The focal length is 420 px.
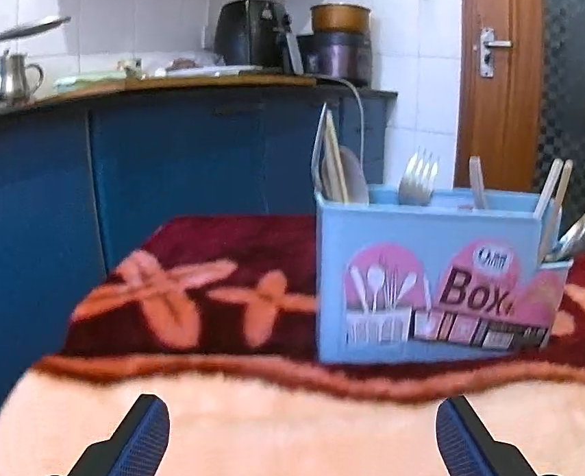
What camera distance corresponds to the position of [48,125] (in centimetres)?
55.8

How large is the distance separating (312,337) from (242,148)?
713mm

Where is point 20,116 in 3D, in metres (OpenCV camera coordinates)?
(-0.397, -0.190, 0.513)

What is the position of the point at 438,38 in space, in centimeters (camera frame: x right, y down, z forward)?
(53.5, -76.5, 140.1)

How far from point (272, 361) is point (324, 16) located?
144.4cm

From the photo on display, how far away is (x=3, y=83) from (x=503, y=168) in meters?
1.521

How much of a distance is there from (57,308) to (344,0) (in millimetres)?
1559

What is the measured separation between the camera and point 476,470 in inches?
3.01

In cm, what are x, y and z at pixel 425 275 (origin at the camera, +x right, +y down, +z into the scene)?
(8.2, 2.2, 25.2)

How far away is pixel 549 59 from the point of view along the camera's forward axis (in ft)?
3.776

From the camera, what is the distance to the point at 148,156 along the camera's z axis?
738 millimetres

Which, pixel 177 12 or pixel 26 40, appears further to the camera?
pixel 177 12

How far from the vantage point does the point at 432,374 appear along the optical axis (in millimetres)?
254

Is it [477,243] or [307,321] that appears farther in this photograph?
[307,321]

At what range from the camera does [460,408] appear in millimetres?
99

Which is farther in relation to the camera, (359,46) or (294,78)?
(359,46)

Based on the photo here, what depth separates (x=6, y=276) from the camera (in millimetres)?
540

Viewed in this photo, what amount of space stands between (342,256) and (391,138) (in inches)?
58.47

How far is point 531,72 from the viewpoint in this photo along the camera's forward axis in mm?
1192

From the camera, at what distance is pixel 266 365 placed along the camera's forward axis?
10.49 inches

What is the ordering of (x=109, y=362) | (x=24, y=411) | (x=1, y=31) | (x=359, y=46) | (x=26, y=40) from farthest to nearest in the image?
(x=359, y=46)
(x=26, y=40)
(x=1, y=31)
(x=109, y=362)
(x=24, y=411)

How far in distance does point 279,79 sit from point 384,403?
86.2 centimetres

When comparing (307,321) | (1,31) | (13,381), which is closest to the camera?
(307,321)
